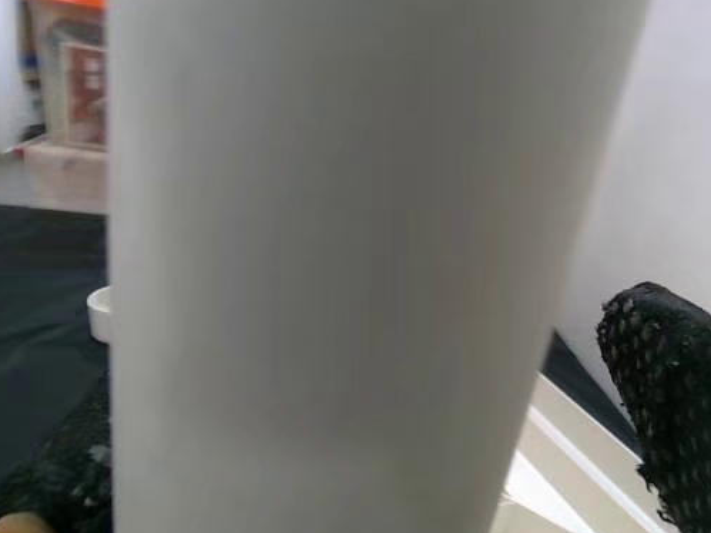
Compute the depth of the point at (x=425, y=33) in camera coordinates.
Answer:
about 1.6 inches
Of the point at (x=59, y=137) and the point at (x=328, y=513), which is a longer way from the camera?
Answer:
the point at (x=59, y=137)
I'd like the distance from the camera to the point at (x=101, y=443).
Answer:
about 2.6 inches
